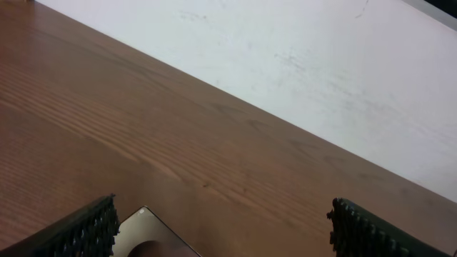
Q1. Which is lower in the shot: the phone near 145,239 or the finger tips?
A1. the phone near 145,239

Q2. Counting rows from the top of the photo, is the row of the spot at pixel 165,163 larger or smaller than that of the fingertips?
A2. smaller

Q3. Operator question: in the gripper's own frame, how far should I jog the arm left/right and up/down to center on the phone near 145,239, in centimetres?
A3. left: 8.2; down: 12.4

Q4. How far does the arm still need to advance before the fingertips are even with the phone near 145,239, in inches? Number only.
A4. 3.3

